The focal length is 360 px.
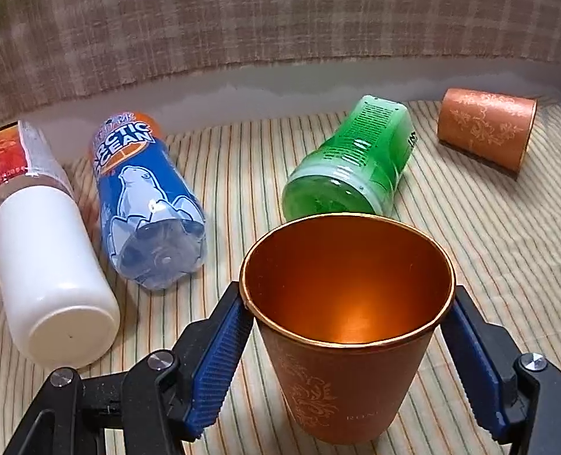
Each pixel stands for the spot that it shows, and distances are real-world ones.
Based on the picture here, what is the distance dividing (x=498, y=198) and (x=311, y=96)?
0.203 m

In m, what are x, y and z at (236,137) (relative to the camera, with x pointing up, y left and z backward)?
(0.085, 0.043, -0.333)

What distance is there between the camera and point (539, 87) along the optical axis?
372 mm

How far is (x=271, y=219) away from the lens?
0.866 ft

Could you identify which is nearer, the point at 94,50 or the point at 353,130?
the point at 353,130

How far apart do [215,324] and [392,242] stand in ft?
0.243

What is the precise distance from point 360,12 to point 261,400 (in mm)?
314

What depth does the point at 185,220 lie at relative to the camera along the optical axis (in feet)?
0.648

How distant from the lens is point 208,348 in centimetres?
8.9

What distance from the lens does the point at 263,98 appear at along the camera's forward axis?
0.333 metres

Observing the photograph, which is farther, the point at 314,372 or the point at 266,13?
the point at 266,13

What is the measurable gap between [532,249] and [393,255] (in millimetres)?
175

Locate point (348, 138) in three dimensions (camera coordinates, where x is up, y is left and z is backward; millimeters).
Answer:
(59, -44, -228)

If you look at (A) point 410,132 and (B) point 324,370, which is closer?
(B) point 324,370

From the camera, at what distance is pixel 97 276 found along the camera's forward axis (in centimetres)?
18.6

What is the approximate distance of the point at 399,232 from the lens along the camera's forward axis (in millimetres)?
130

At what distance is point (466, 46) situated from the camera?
0.312m

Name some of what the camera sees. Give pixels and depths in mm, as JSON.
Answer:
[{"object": "orange patterned cup", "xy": [346, 384], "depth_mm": 102}, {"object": "white bottle", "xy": [43, 262], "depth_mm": 166}, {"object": "green bottle", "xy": [352, 166], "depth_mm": 200}, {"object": "blue-labelled bottle", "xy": [145, 204], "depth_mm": 190}, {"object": "plaid-covered ledge", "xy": [285, 0], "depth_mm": 259}]
